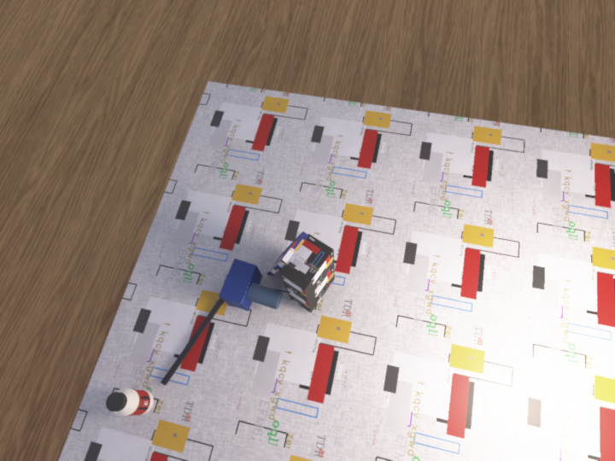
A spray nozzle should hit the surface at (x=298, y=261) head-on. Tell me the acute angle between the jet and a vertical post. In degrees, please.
0 degrees
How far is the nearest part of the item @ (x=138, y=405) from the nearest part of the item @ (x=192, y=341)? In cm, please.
2.7 centimeters
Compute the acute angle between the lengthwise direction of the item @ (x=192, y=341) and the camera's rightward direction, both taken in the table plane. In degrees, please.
58 degrees
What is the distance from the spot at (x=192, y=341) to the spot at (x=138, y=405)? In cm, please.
14.4 centimeters
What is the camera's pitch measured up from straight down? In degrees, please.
23 degrees
